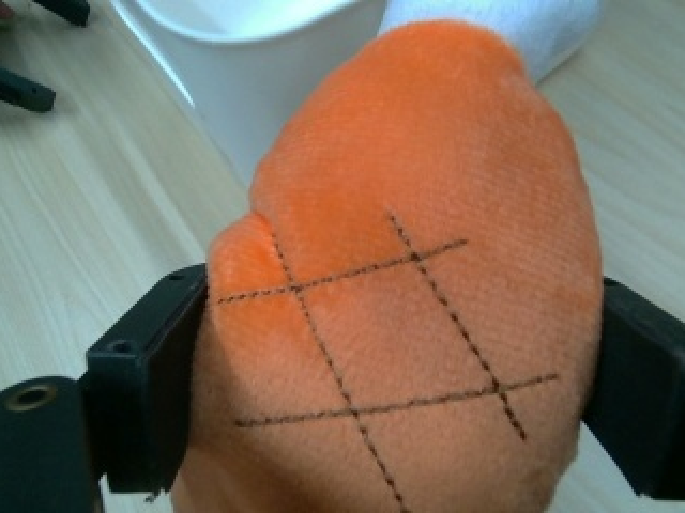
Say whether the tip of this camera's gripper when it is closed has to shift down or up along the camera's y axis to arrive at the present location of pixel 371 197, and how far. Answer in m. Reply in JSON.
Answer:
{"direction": "up", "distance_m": 0.017}

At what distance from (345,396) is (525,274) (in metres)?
0.030

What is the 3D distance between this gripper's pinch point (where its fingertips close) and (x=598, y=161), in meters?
0.227

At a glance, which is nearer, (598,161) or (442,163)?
(442,163)

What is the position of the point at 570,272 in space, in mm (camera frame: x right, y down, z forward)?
(33, 2, 68)

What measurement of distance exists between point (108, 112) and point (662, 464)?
1.147ft

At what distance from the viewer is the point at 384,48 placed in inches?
3.05

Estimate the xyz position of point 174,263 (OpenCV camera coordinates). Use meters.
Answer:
(-0.098, 0.004, 0.269)

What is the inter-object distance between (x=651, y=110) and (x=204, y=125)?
0.922 feet

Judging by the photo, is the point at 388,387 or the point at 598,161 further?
the point at 598,161

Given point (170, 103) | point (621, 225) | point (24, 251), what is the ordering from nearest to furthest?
point (621, 225) → point (24, 251) → point (170, 103)

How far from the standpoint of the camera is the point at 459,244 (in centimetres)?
6.4

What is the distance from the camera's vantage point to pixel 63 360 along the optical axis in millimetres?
251

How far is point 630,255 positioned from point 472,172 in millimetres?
232

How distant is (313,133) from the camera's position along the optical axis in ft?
0.240

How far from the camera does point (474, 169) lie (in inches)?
2.60

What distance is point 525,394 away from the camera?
6.4 cm

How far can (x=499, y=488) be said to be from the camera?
64mm

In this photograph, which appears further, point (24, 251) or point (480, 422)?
point (24, 251)

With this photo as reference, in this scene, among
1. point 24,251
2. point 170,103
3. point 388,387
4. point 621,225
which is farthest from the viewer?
point 170,103

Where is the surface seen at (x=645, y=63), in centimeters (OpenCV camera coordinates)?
(19.5, -12.5, 30.0)

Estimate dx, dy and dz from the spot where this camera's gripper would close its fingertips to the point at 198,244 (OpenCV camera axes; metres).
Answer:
(-0.093, -0.016, 0.161)

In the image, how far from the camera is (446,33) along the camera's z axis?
0.076 meters

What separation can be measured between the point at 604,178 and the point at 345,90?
24.9cm

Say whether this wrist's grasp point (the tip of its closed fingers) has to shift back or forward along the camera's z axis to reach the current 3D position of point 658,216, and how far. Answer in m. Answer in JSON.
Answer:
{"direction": "forward", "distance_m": 0.147}

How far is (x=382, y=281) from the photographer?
64mm

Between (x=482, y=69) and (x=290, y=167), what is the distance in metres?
0.034
